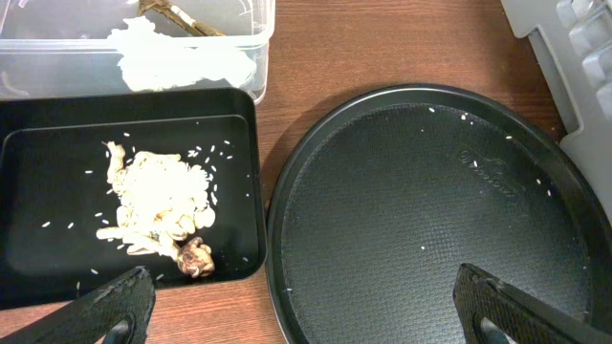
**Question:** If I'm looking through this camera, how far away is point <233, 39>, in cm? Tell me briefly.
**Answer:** Relative to the camera, point <233, 39> sits at a depth of 25.7 centimeters.

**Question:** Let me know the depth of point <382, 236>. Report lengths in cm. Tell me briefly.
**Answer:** Point <382, 236> lies at roughly 32.3 centimeters from the camera.

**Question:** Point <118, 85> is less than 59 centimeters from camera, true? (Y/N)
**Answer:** Y

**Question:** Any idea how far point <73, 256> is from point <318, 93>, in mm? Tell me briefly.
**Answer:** Measured point to point, point <73, 256> and point <318, 93> are 302 millimeters apart.

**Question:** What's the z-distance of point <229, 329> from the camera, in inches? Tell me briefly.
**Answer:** From where the picture was taken, point <229, 329> is about 11.2 inches away.

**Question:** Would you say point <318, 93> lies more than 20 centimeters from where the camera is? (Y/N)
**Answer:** Y

